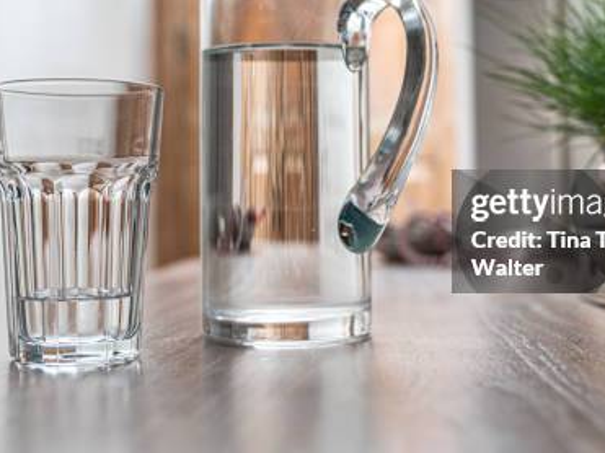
Could you tell me the width of the water glass with water at pixel (75, 214)? No need to be exact.
Something like 7 cm.

Let me know the depth of the carafe handle. No need to be exact.
Maybe 84 cm.

Which has the larger depth value, the glass carafe or the blurred wooden cabinet?
The blurred wooden cabinet.

